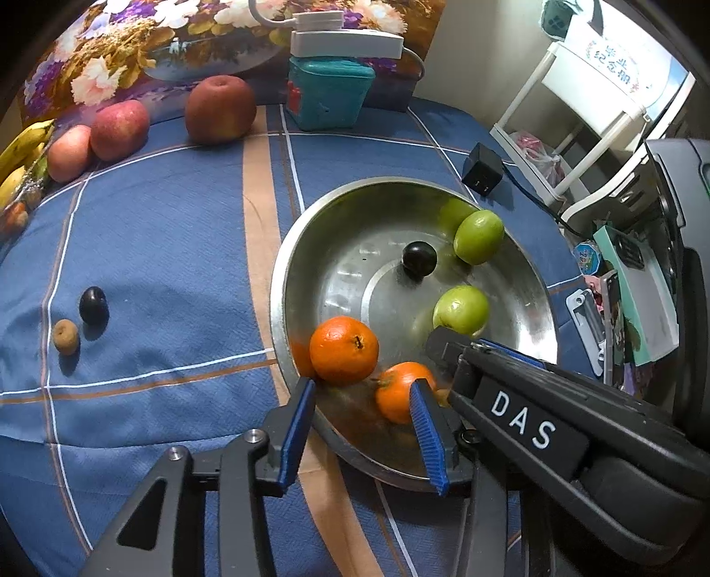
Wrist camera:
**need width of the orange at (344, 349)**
approximately 4 centimeters

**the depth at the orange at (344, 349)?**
approximately 14 centimeters

